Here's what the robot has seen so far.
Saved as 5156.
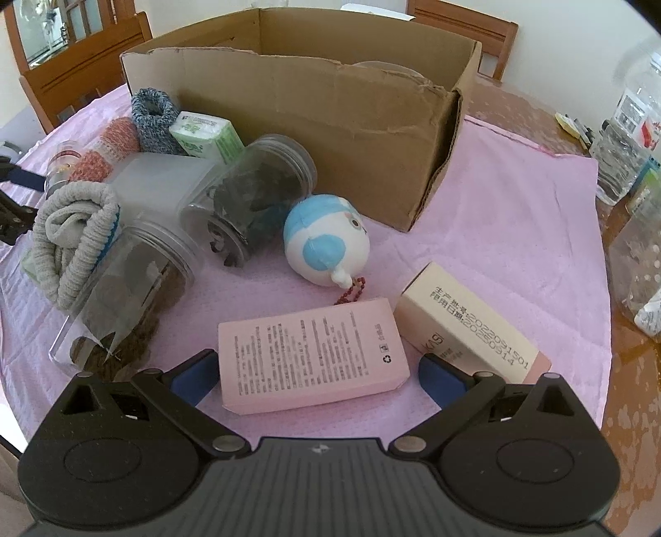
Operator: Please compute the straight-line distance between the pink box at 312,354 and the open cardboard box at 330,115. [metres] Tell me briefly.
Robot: Approximately 0.124 m.
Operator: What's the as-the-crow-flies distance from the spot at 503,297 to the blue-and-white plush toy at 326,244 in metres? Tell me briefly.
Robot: Roughly 0.123 m in a straight line.
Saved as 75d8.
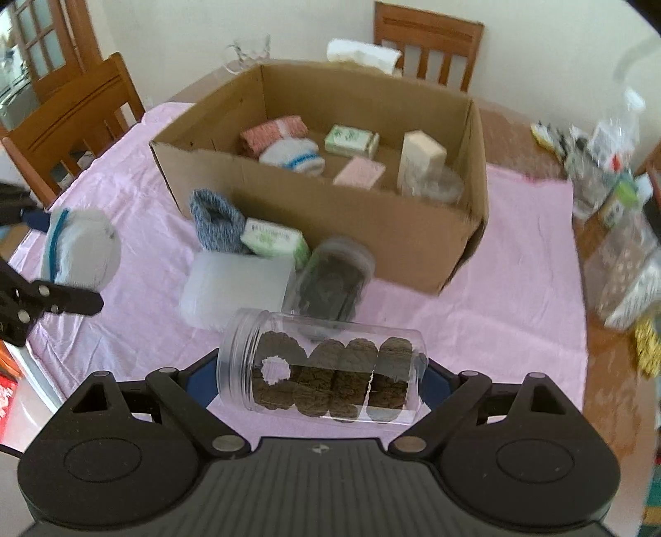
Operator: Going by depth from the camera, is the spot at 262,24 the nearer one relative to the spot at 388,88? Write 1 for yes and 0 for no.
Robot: 0
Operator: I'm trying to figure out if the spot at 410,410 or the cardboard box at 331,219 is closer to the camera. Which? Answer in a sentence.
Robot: The nearer one is the spot at 410,410.
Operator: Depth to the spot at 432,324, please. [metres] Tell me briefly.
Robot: About 0.255 m from the camera.
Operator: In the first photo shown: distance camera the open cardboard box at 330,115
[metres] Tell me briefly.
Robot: Roughly 0.151 m.
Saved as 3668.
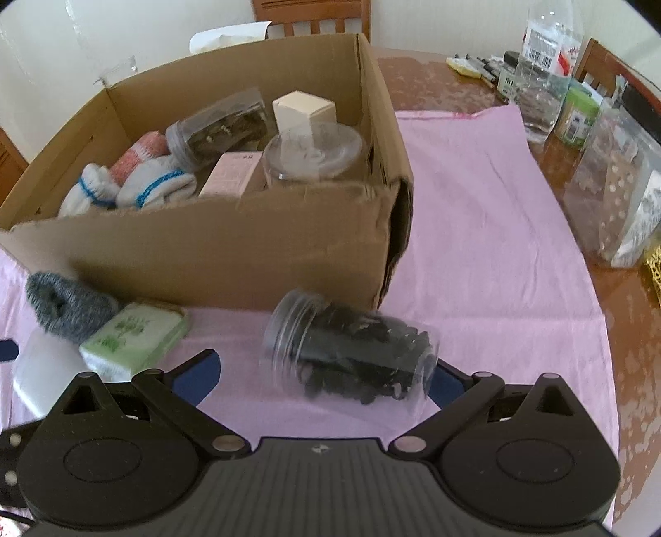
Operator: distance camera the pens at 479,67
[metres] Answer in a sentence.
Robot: Its depth is about 0.389 m.
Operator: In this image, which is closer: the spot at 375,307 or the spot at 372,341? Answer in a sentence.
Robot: It's the spot at 372,341.
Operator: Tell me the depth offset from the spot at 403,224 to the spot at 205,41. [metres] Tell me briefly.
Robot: 0.213 m behind.
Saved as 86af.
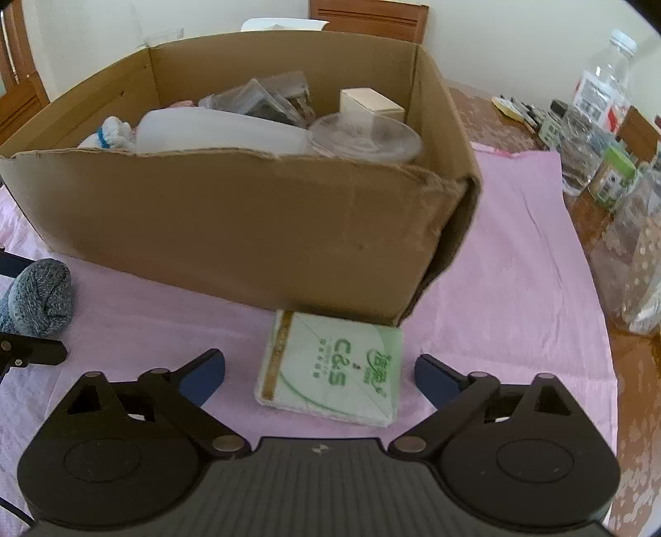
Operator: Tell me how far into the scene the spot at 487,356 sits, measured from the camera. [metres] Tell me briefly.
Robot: Somewhere near 0.156 m.
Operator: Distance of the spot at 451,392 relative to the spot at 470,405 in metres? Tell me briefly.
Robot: Approximately 0.030 m.
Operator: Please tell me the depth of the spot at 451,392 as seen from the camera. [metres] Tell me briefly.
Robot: Looks like 0.098 m.
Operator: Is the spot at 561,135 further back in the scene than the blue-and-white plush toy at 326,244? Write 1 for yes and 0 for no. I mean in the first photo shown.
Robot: 1
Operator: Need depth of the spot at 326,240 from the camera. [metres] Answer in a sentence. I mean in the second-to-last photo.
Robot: It's roughly 0.121 m from the lens.
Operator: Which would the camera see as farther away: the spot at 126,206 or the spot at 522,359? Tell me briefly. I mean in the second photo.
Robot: the spot at 126,206
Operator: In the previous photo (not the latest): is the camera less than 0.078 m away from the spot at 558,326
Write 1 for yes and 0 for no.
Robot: 0
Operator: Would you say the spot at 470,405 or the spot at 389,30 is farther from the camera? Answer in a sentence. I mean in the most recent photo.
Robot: The more distant is the spot at 389,30.
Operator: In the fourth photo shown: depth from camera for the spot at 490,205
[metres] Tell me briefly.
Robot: Depth: 0.232 m.
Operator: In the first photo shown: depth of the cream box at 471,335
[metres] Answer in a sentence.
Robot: Its depth is about 0.117 m.
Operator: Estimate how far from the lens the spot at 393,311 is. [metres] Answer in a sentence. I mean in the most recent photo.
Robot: The depth is 0.140 m.
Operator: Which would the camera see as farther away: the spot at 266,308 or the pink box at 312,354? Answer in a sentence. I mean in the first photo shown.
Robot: I think the spot at 266,308.
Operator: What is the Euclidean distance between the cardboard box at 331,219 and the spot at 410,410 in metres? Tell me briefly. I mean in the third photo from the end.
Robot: 0.156 m
